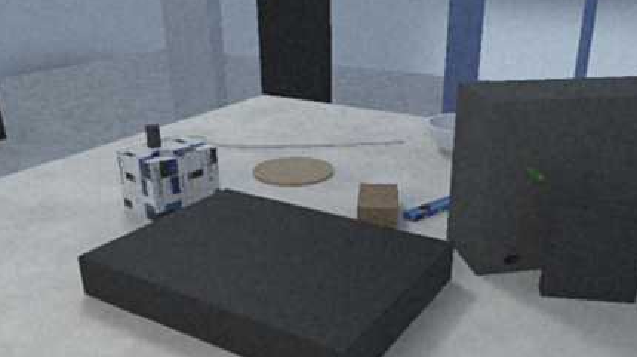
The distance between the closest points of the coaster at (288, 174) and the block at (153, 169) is 2.5 inches.
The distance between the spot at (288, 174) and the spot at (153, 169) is 6.6 inches.
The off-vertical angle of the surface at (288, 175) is 89°.
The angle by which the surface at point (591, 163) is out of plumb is 0°.
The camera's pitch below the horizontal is 20°.
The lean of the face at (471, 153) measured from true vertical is 0°.
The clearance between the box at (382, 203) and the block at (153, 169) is 5.2 inches.
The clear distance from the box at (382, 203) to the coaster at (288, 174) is 2.6 inches.
